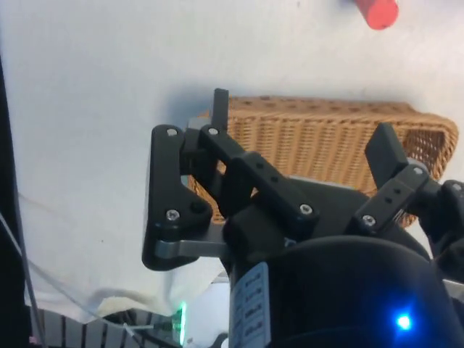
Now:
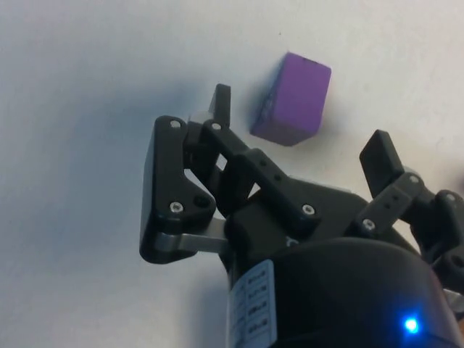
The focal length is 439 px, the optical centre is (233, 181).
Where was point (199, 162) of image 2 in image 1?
moved
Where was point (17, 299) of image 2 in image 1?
[34, 127]
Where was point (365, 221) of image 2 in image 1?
moved
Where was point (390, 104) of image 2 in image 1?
out of view
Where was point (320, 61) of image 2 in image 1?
out of view
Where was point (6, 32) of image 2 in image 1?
out of view
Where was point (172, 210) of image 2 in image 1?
moved
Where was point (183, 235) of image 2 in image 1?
moved
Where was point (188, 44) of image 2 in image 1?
out of view
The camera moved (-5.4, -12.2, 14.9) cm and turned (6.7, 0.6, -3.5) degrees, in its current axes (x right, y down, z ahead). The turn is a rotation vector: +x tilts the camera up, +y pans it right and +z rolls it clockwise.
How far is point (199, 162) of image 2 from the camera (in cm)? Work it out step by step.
Same point in image 1: it moved, so can't triangulate
Depth ≈ 18.4 cm
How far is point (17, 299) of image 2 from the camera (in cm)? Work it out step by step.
Same point in image 1: (34, 127)
Lens distortion: small
Corrected for the turn = (34, 127) rotated by (-6.7, -0.6, 3.5) degrees = (32, 166)
Shift in y = 166 - 299 = -133 px
Pixels from centre = 166 - 181 = -15 px
Depth = (focal length × move down - pixels from centre × move ahead) / shift = (439 × (-12.2) - (-15) × 14.9) / (-133) = (-5355.8 - (-223.5)) / (-133) = -5132.3 / (-133) = 38.6 cm
